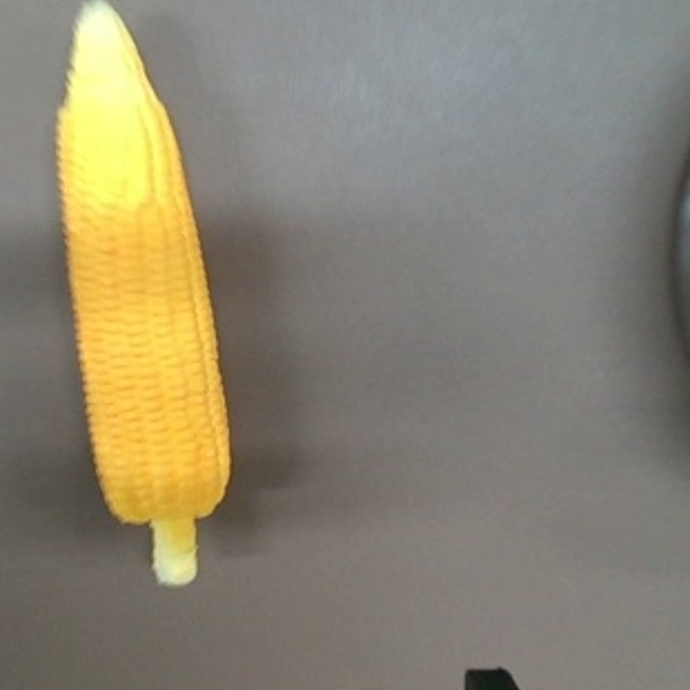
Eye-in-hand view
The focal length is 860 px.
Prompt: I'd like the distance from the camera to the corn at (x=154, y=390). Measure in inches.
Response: Around 11.6 inches.

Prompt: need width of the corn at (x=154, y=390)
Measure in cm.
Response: Around 4.5 centimetres.

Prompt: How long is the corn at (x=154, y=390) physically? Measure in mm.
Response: Around 213 millimetres.

